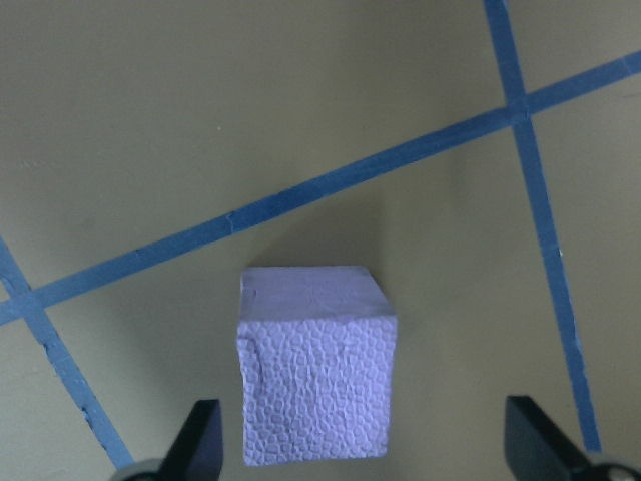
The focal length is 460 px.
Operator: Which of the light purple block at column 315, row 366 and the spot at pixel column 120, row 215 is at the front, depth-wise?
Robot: The light purple block at column 315, row 366
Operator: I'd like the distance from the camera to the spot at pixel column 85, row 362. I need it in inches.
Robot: 8.6 inches
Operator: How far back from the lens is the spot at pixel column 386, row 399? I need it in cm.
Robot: 16.9 centimeters
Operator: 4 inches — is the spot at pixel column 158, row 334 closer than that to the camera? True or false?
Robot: False
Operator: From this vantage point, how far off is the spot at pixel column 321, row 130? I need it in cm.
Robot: 20.4 centimeters
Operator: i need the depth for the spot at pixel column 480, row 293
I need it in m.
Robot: 0.236 meters
